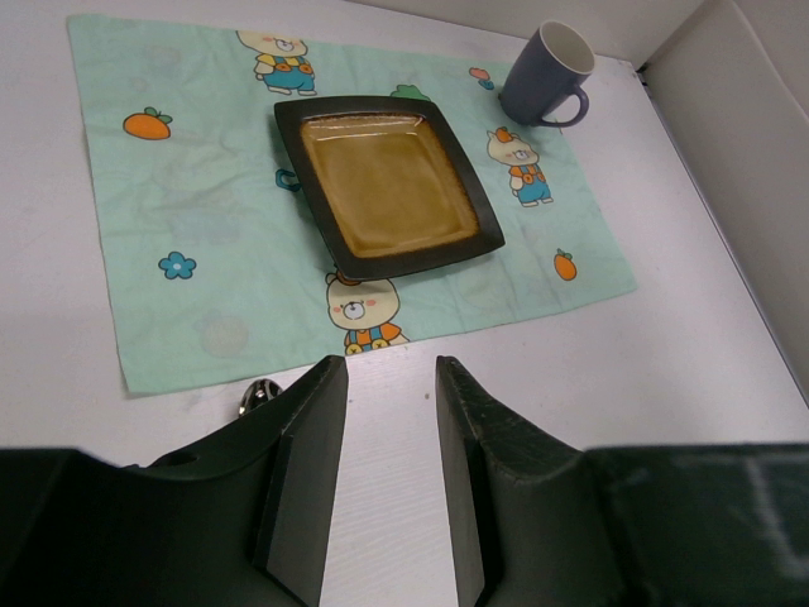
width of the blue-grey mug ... 9.6 cm
